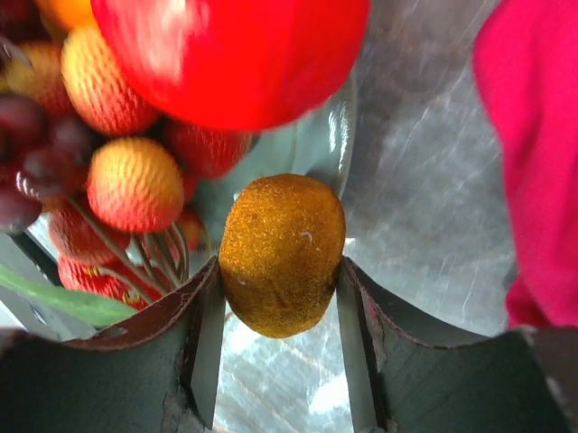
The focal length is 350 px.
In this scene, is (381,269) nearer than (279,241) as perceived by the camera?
No

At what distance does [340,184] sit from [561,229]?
81mm

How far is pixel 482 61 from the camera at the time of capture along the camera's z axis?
0.403 feet

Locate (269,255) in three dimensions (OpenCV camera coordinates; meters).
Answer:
(-0.006, 0.013, 0.123)

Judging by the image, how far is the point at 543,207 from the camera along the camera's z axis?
0.397 ft

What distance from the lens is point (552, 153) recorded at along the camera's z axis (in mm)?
115

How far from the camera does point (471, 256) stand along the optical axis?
0.159 meters

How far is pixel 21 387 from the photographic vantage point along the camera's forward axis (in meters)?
0.036

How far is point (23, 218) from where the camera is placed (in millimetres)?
129

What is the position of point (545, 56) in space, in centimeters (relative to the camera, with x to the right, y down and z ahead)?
(8.2, -5.1, 11.0)

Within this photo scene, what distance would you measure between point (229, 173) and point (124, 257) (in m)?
0.065

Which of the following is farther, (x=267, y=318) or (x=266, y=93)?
(x=267, y=318)

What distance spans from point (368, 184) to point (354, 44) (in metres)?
0.080

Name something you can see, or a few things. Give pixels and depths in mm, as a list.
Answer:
- apple (235, 55): 85 mm
- fuzzy orange-brown fruit (281, 253): 123 mm

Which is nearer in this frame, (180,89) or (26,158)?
(180,89)

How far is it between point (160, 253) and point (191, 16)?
111 mm

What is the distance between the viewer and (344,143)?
0.147m

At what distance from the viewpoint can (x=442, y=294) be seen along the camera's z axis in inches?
6.79
